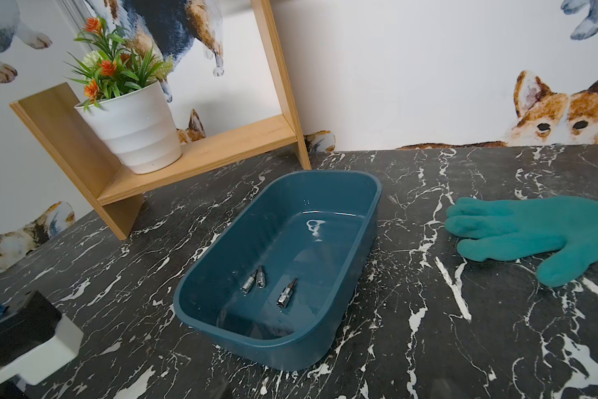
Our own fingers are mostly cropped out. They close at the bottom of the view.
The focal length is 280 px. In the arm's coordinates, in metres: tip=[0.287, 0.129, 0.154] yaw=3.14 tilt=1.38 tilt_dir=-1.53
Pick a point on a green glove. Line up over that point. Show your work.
Green glove: pixel (579, 225)
Spot straight below the gripper: below the picture
Gap right in the picture ≈ 0.237 m
Gap up in the picture ≈ 0.191 m
Picture right, in the arm's axes = (cos(yaw), sin(yaw)) = (cos(3.14), sin(3.14)) = (-1.000, 0.002)
Picture up, in the arm's axes = (-sin(yaw), cos(yaw)) = (-0.002, -1.000)
Move = gap right × picture right + gap up × picture up = 0.237 × (-1.000, 0.002) + 0.191 × (-0.002, -1.000) = (-0.237, -0.191) m
New position = tip + move = (0.287, 0.129) + (-0.237, -0.191) = (0.050, -0.062) m
Length of the move = √((-0.237)² + (-0.191)²) = 0.304 m
Lined up already (within 0.02 m)? 0.304 ≥ 0.02, so no
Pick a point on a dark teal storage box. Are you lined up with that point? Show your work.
Dark teal storage box: pixel (304, 230)
Spot straight below the gripper: below the picture
Gap right in the picture ≈ -0.071 m
Gap up in the picture ≈ 0.279 m
Picture right, in the arm's axes = (cos(yaw), sin(yaw)) = (cos(3.14), sin(3.14)) = (-1.000, 0.002)
Picture up, in the arm's axes = (-sin(yaw), cos(yaw)) = (-0.002, -1.000)
Move = gap right × picture right + gap up × picture up = -0.071 × (-1.000, 0.002) + 0.279 × (-0.002, -1.000) = (0.070, -0.279) m
New position = tip + move = (0.287, 0.129) + (0.070, -0.279) = (0.357, -0.150) m
Length of the move = √(0.070² + (-0.279)²) = 0.288 m
Lined up (within 0.02 m)? 0.288 ≥ 0.02, so no
